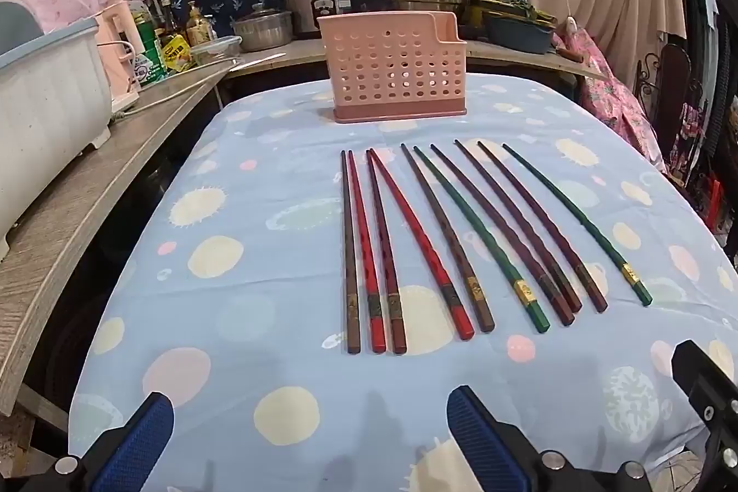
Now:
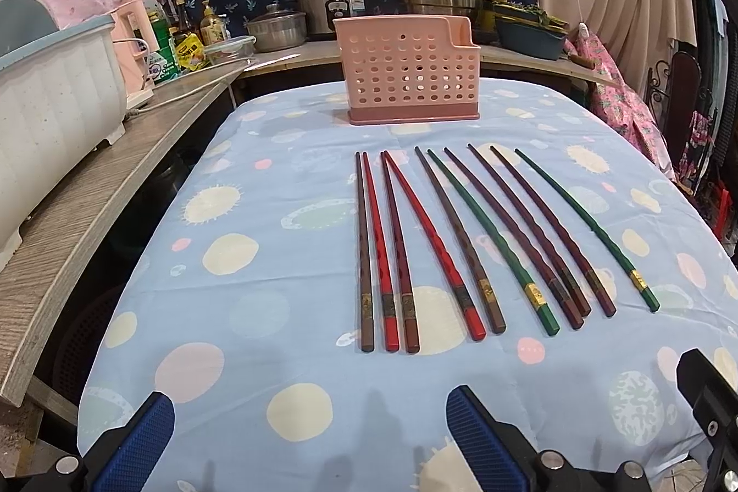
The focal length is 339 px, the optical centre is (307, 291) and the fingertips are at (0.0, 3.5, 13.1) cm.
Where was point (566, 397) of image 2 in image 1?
[558, 395]
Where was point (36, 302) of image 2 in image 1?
[23, 310]
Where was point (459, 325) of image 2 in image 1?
[447, 324]
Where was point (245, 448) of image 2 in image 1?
[234, 452]
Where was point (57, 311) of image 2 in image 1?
[44, 319]
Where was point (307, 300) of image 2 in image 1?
[293, 302]
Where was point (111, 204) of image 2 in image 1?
[97, 209]
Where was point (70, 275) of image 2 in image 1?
[56, 282]
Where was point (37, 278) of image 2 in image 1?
[24, 286]
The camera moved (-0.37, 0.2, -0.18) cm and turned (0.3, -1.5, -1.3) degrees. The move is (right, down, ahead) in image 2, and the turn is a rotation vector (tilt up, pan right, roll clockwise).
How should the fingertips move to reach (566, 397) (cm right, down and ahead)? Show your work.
Match in image 1: (558, 395)
Lens distortion: too large to triangulate
Depth ≈ 14.5 cm
Right of the camera ≈ 14.8 cm
Down from the camera ≈ 6.0 cm
Offset = (right, down, depth) − fingertips = (14.8, 6.0, 14.5) − (0.0, 3.5, 13.1) = (14.8, 2.5, 1.4) cm
Would the fingertips close on that exact spot? no
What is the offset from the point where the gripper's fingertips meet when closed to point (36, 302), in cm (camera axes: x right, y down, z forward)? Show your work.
Match in image 1: (23, 310)
Lens distortion: too large to triangulate
Depth ≈ 18.2 cm
Right of the camera ≈ -19.2 cm
Down from the camera ≈ 0.8 cm
Offset = (right, down, depth) − fingertips = (-19.2, 0.8, 18.2) − (0.0, 3.5, 13.1) = (-19.2, -2.7, 5.1) cm
Would the fingertips close on that exact spot? no
